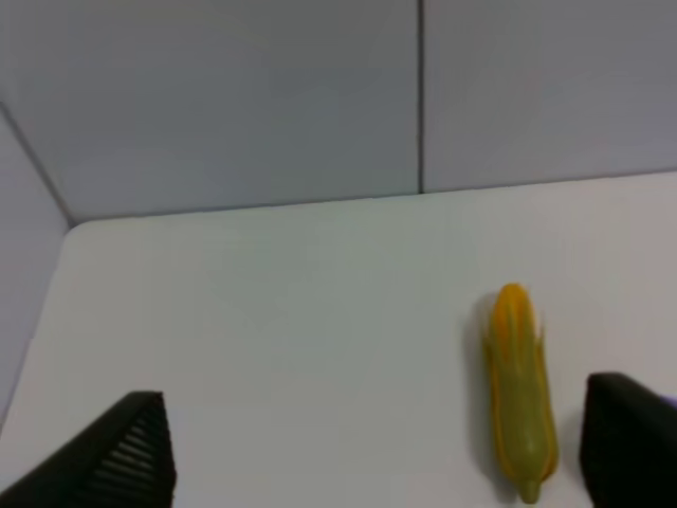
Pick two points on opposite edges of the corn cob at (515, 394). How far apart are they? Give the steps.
Real size: about 4.6 cm
Edges: (490, 398), (548, 390)
Size in pixels = sqrt((548 - 490)^2 + (398 - 390)^2) = 59 px
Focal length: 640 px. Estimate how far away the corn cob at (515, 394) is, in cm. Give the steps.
Depth = focal length * real size / size in pixels = 640 * 4.6 / 59 = 49.9 cm
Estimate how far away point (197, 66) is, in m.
0.569
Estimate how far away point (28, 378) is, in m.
0.580
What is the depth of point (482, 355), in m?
0.570
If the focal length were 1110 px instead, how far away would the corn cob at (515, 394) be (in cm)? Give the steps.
Depth = focal length * real size / size in pixels = 1110 * 4.6 / 59 = 86.5 cm
